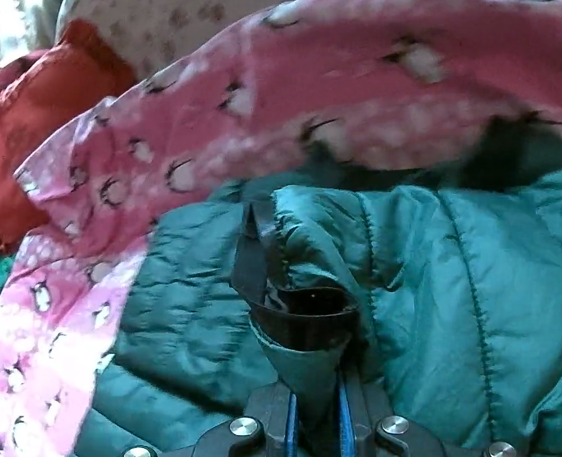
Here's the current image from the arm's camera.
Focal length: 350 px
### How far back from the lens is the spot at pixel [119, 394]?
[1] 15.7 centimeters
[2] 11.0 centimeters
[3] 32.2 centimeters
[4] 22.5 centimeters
[4]

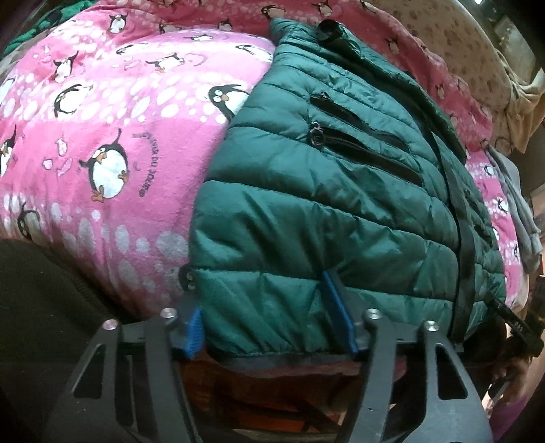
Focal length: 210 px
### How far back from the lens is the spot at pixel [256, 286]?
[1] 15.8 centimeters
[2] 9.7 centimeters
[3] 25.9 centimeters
[2]

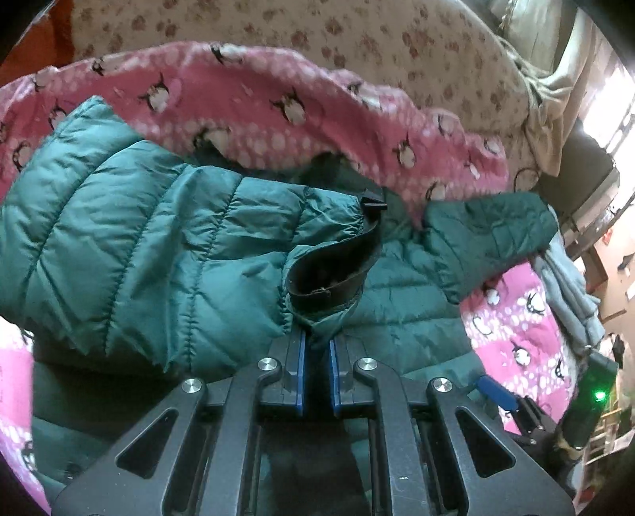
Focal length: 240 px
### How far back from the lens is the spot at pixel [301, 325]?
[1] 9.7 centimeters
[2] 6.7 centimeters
[1]

